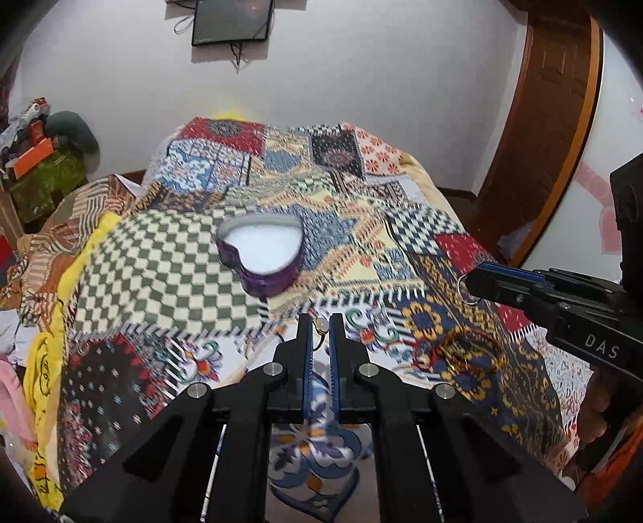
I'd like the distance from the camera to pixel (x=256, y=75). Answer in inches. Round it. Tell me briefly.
The depth of pixel (x=256, y=75) is 41in.
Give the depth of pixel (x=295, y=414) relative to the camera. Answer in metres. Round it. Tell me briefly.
Pixel (x=295, y=414) is at a depth of 0.07m.
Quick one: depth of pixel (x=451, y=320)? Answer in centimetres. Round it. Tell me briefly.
Seen from the camera, pixel (x=451, y=320) lies at a depth of 21cm.
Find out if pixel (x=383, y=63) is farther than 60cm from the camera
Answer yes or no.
yes
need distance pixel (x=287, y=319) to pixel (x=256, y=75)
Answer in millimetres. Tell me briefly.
The distance of pixel (x=287, y=319) from pixel (x=256, y=75) is about 1376mm.
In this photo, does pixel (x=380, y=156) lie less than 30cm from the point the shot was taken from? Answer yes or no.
no
